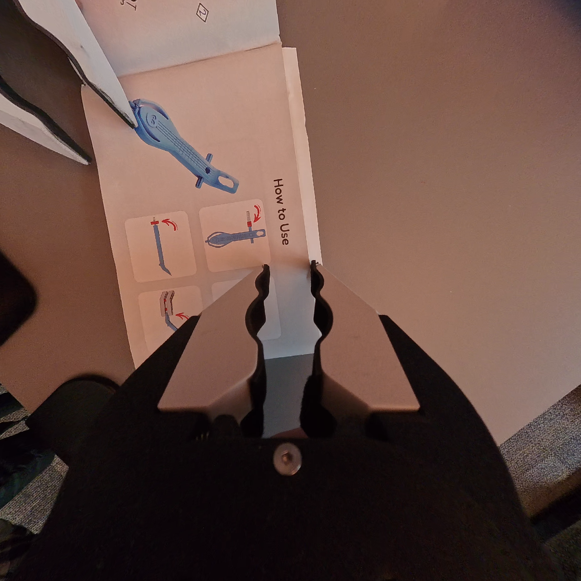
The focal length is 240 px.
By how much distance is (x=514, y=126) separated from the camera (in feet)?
0.47

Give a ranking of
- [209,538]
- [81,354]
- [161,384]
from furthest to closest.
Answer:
[81,354] → [161,384] → [209,538]

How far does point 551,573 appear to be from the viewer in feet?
0.13

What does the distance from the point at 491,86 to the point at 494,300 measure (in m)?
0.13

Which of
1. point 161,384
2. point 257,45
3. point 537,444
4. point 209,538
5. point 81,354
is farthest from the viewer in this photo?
point 537,444

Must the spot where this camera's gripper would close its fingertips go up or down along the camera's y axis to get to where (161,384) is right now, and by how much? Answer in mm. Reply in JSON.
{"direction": "down", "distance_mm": 41}

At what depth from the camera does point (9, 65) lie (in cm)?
15.5

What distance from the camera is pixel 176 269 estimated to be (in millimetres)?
161

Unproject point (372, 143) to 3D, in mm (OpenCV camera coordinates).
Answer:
(50, -90, 150)

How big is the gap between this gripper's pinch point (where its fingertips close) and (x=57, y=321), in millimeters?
167

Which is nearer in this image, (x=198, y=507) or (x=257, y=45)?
(x=198, y=507)

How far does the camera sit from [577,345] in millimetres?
154

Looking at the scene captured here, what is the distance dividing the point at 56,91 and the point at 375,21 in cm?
20.2

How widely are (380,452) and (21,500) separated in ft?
5.43

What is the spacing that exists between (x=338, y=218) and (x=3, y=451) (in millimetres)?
913

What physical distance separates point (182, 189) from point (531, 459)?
54.13 inches

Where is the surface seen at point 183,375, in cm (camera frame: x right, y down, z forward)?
(-3.1, 2.5, 7.0)

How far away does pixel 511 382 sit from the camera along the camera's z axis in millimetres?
158

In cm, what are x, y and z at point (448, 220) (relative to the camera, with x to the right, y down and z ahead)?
(9.8, -4.3, 15.2)

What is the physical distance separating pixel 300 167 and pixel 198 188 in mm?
66

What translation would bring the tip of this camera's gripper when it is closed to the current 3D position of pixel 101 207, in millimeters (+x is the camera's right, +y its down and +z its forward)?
(-126, -40, 9)

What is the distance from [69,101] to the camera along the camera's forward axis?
155 mm

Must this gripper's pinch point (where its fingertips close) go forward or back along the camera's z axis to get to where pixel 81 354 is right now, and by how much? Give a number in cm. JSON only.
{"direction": "forward", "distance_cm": 1.8}

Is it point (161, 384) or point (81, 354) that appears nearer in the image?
point (161, 384)

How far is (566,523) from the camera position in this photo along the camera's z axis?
34.19 inches

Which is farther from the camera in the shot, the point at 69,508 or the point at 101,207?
the point at 101,207

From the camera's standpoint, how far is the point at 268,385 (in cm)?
16.7
